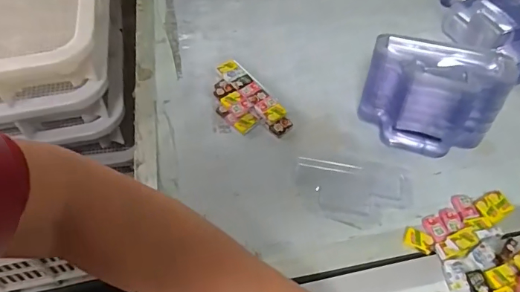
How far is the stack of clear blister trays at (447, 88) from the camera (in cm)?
46.3
